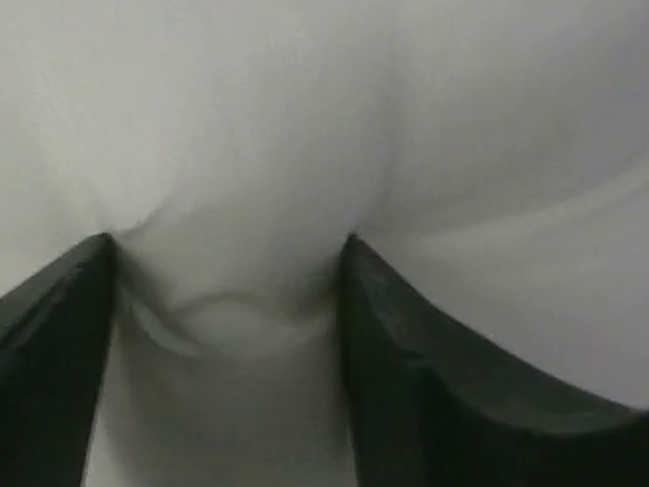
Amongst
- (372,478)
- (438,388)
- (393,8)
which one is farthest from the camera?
(393,8)

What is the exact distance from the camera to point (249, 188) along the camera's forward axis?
0.14m

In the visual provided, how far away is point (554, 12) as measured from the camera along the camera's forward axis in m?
0.14

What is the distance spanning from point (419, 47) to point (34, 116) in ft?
0.26

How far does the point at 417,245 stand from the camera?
15.7 cm

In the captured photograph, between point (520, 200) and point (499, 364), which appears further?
point (520, 200)

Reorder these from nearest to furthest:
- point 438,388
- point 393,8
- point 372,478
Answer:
point 438,388, point 372,478, point 393,8

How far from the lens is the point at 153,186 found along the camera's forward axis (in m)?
0.14

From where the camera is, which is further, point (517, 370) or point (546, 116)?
point (546, 116)

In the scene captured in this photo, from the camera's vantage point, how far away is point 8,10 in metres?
0.15

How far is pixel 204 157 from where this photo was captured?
143mm

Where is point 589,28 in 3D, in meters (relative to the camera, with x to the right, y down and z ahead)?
(0.049, -0.040, 0.145)

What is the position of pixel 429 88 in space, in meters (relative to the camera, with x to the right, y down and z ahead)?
(0.020, -0.029, 0.145)

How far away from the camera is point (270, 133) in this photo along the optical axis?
144 millimetres

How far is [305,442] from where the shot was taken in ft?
0.51

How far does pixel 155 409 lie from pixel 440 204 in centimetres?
7.0

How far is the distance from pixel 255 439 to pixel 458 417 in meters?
0.09

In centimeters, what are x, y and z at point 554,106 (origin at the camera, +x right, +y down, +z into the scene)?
(4.4, -2.6, 14.9)

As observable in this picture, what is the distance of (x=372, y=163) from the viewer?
0.15 metres

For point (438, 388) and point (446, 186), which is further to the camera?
point (446, 186)

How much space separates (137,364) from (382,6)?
0.09 metres

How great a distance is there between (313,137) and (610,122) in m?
0.06

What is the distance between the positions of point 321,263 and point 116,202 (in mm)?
42
